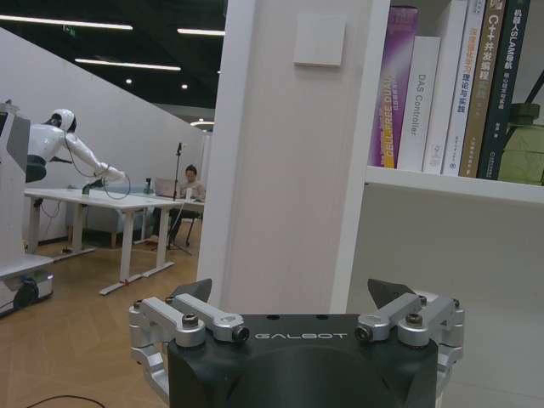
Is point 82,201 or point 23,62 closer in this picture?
point 82,201

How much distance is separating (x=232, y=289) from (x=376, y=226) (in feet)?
0.994

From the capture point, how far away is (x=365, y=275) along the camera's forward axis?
602 millimetres

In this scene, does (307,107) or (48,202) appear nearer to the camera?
(307,107)

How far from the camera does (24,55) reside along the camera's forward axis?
3.337 m

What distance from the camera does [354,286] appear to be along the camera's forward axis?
23.88 inches

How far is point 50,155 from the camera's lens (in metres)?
2.420

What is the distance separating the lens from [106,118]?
4.498 m

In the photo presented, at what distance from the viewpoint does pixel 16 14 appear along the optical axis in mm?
5664

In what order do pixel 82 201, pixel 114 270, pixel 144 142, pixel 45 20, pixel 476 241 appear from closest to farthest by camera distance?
pixel 476 241 → pixel 82 201 → pixel 114 270 → pixel 144 142 → pixel 45 20

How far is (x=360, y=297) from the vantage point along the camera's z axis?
60.8 centimetres

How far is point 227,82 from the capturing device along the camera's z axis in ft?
2.052

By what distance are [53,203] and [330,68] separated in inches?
160.84

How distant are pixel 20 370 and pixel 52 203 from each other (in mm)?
2591

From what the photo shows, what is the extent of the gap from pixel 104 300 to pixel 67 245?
171.8 centimetres

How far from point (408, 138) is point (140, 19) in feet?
20.298

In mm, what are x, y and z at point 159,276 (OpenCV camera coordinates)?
(-1115, 678, 3281)

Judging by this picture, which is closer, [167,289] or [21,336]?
[21,336]

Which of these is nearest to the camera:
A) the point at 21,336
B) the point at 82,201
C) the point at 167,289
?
the point at 21,336

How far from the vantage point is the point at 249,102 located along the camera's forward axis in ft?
2.078

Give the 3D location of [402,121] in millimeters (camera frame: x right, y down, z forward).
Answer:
(163, -108, 414)

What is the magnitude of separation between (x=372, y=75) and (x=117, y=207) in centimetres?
271.0

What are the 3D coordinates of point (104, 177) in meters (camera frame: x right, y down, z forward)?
(-1.361, -0.251, 2.699)
